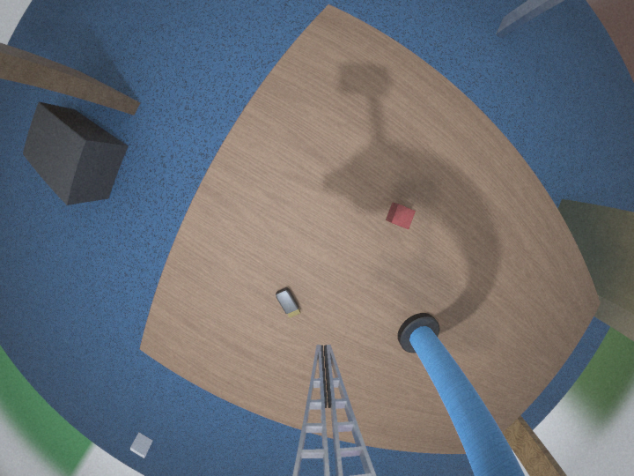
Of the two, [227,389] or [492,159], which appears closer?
[492,159]

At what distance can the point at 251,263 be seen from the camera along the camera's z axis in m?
0.422

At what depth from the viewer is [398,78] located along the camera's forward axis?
0.360m

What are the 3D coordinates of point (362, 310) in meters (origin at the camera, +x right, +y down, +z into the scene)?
(0.085, 0.136, 0.449)

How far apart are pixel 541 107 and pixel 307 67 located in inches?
69.64

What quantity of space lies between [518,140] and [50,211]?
3154mm

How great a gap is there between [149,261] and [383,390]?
1.283 meters

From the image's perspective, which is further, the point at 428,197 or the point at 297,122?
the point at 428,197

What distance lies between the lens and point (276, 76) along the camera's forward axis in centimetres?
35.4

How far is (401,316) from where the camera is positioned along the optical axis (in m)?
0.457

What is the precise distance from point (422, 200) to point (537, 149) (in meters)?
1.500

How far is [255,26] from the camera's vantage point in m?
0.915

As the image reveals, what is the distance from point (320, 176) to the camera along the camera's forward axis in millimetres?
395

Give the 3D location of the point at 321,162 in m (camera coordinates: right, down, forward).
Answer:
(0.008, -0.121, 0.390)

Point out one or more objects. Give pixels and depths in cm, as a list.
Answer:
- block (400,215): 38.0 cm
- plug (288,301): 42.2 cm

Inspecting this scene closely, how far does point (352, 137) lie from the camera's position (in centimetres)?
38.2

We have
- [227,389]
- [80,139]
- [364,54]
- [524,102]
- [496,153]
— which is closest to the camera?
[364,54]

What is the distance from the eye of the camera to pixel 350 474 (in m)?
1.698
